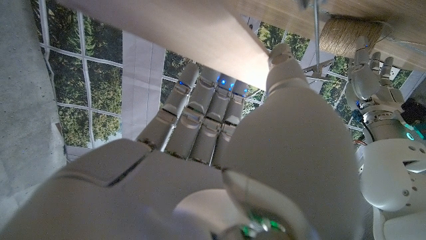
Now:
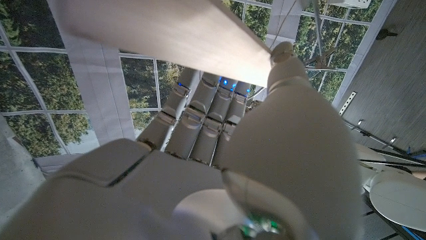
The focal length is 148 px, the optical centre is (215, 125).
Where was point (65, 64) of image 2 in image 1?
[118, 75]
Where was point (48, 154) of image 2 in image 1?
[78, 145]
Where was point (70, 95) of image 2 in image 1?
[113, 100]
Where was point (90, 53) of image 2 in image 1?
[140, 70]
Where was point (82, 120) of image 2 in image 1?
[115, 122]
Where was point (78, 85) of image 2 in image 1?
[122, 93]
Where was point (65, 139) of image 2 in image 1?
[96, 135]
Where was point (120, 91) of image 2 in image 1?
[154, 105]
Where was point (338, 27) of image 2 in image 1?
hidden
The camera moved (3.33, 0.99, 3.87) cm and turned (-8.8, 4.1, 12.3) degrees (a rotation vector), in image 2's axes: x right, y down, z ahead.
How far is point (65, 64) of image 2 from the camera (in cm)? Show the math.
In image 1: (118, 75)
Lens distortion: small, but non-square pixels can throw off triangulation
Depth ≈ 49.8 cm
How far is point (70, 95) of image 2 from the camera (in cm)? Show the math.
In image 1: (113, 100)
Lens distortion: small
With the camera's turn undone = (113, 100) rotated by (8.8, -4.1, -12.3) degrees = (88, 100)
Disparity in x = 88 - 70 = 18 px
Pixels from centre = 88 - 215 = -127 px
Depth = (focal length × move right - pixels from centre × move ahead) / disparity = (148 × 3.33 - (-127) × 3.87) / 18 = (492.84 - (-491.49)) / 18 = 984.33 / 18 = 54.7 cm
